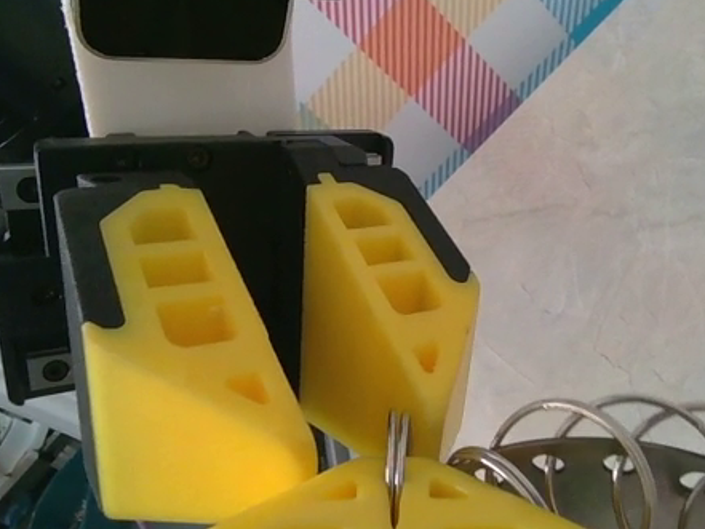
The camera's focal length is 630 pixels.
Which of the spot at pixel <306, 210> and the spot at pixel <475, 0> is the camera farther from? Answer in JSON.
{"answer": "spot at pixel <475, 0>"}

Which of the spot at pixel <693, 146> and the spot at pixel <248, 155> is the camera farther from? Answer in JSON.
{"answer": "spot at pixel <693, 146>"}

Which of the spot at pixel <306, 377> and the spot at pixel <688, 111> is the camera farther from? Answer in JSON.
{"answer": "spot at pixel <688, 111>"}

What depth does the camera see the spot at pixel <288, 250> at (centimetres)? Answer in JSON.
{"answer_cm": 14.8}

